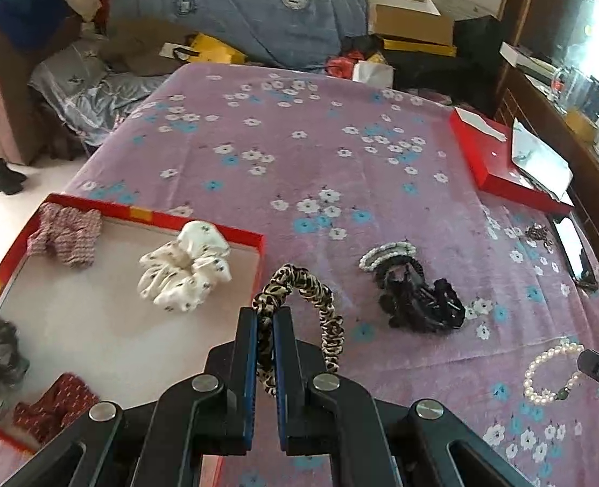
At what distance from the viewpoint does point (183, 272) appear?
275 millimetres

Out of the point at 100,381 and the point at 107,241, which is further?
the point at 107,241

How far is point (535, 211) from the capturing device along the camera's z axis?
0.494m

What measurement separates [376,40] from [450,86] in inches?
14.66

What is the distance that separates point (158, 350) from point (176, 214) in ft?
0.560

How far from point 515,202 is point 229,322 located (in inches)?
20.23

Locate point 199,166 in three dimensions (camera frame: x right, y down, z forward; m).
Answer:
(-0.134, -0.105, 0.426)

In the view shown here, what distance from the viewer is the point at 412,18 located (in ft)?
3.410

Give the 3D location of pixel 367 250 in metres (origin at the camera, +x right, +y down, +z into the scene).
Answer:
(0.079, 0.008, 0.378)

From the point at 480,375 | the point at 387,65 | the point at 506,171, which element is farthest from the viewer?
the point at 387,65

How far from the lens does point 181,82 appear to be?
0.572 m

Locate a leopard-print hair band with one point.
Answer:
(311, 289)

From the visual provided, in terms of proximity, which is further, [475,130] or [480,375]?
[475,130]

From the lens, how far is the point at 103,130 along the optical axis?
3.958 ft

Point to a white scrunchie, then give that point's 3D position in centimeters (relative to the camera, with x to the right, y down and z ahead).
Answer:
(185, 270), at (-10.2, 2.5, 28.5)

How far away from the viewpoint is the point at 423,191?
18.28 inches

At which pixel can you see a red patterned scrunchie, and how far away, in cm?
(67,232), 27.2 cm

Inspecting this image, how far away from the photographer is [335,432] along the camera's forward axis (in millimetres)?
68

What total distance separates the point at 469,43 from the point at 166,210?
5.197 ft

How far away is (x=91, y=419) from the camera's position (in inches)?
2.39

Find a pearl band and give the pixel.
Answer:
[387, 251]
